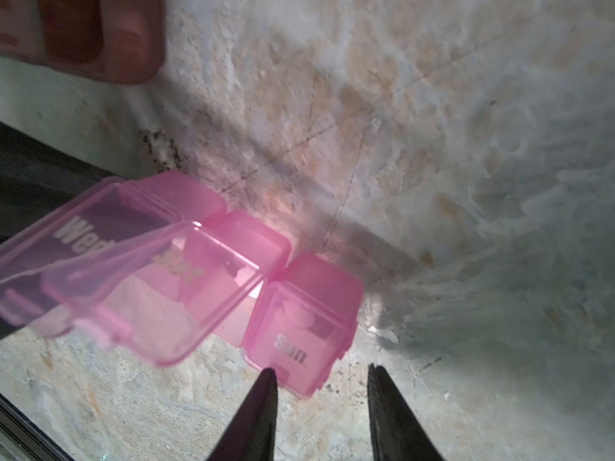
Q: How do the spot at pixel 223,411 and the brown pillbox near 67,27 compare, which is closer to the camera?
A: the brown pillbox near 67,27
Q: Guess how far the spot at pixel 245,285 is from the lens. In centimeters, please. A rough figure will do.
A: 9 cm
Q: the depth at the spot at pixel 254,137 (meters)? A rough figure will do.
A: 0.10 m
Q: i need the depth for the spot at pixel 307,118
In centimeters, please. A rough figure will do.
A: 9 cm
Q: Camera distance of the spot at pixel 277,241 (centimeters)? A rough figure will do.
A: 10 cm
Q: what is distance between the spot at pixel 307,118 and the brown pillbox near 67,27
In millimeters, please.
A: 80 mm
